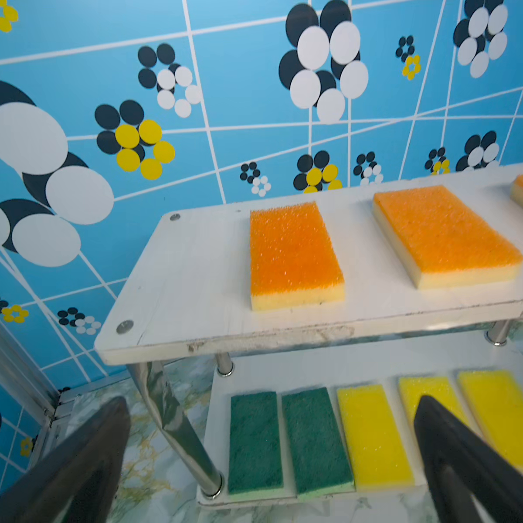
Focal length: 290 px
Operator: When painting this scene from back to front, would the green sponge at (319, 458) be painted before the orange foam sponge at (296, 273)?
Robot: yes
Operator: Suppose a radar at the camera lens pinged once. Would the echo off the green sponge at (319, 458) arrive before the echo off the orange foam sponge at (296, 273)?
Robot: no
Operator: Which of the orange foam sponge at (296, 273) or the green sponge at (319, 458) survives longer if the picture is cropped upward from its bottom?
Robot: the orange foam sponge
